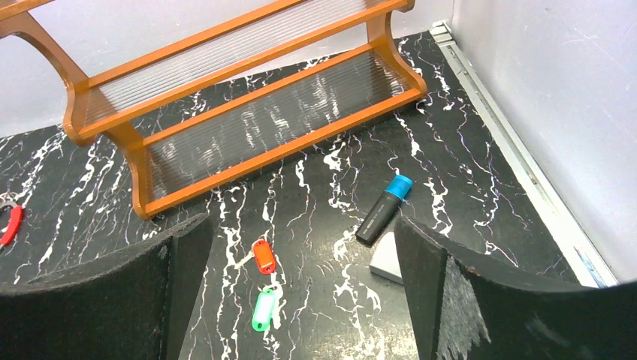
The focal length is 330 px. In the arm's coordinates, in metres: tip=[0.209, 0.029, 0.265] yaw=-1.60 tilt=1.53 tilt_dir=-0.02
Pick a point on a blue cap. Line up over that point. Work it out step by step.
Blue cap: pixel (400, 186)
Going straight down, the gripper lands at: (365, 340)
Offset right in the image ~ 0.067 m
Offset up in the image ~ 0.182 m
Image right, in the arm's axes = (cos(yaw), sin(yaw)) = (cos(-1.60), sin(-1.60)) = (-0.029, -1.000)
Image up, in the arm's axes = (-sin(yaw), cos(yaw)) = (1.000, -0.029)
Move = offset right * image right + offset up * image up = 0.067 * (-0.029, -1.000) + 0.182 * (1.000, -0.029) = (0.180, -0.072) m
Target = tip + move = (0.209, 0.029) + (0.180, -0.072) = (0.389, -0.043) m
Distance to move = sqrt(0.180**2 + (-0.072)**2) = 0.194 m
Lined up before moving (within 0.02 m)? 0.194 >= 0.02, so no
